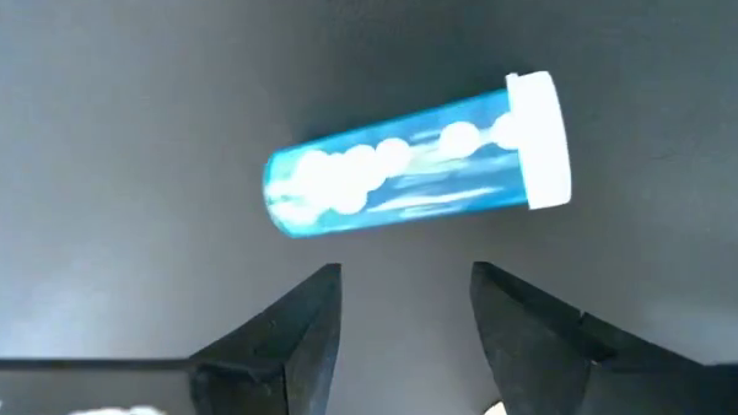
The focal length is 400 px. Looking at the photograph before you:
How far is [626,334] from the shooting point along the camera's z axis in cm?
6.5

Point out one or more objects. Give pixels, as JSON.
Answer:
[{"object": "blue bottle", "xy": [416, 152]}]

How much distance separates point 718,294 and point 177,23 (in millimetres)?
177

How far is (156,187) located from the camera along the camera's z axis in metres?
0.124

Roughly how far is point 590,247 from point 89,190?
16.1 centimetres

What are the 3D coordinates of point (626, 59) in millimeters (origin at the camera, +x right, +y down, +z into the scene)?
(54, -31, 82)

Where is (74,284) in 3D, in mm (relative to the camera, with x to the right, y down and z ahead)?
(-131, 34, 173)

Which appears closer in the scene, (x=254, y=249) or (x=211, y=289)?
(x=254, y=249)

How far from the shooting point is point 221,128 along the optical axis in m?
0.106

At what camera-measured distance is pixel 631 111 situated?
0.090m

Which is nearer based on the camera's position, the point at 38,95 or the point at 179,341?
the point at 38,95

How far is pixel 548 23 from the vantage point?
0.260 feet

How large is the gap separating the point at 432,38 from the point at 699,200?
8.4 cm

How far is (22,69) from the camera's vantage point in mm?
100

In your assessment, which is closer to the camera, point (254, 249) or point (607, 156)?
point (607, 156)

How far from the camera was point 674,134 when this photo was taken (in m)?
0.092

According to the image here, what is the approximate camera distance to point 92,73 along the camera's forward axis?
0.323ft

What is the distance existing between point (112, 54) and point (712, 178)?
0.151m
